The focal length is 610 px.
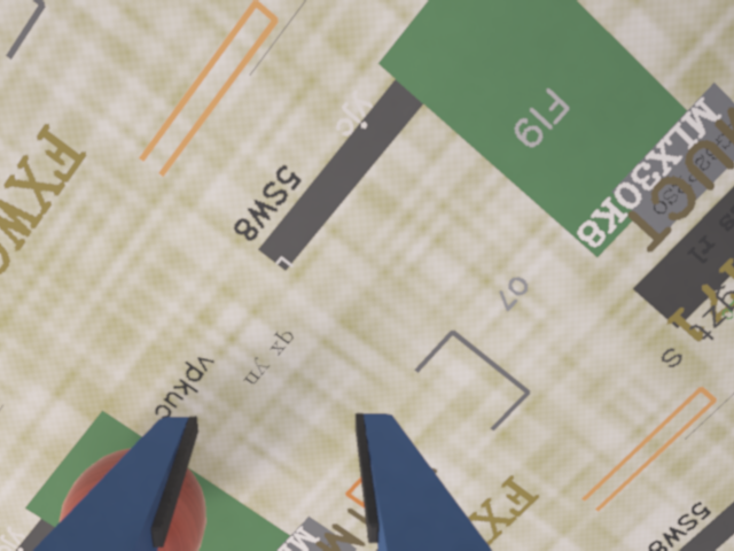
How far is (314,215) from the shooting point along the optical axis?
0.18 m

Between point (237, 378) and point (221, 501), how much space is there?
0.05 m

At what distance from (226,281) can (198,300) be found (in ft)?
0.04

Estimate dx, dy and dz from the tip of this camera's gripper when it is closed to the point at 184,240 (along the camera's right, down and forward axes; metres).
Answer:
(-0.033, -0.046, 0.034)

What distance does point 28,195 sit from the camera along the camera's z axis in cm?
17.3

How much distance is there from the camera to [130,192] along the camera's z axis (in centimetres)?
17.6

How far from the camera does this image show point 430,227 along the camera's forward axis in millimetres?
187

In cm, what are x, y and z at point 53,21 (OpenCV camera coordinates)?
(-8.6, -6.9, 16.1)

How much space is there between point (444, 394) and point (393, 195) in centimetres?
6.8

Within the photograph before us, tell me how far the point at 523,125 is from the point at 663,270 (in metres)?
0.07

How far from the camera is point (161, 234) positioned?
0.590 ft

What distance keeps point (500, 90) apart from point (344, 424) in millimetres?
115

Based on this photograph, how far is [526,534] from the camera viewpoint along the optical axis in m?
0.22

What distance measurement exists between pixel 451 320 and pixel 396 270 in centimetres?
2.5

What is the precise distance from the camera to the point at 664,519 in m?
0.23

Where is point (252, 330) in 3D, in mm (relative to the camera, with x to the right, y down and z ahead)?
(-36, 17, 191)

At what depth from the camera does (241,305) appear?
7.42 inches

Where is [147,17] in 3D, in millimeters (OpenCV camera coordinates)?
(-60, -71, 163)

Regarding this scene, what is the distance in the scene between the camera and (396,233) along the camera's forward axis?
0.19 meters
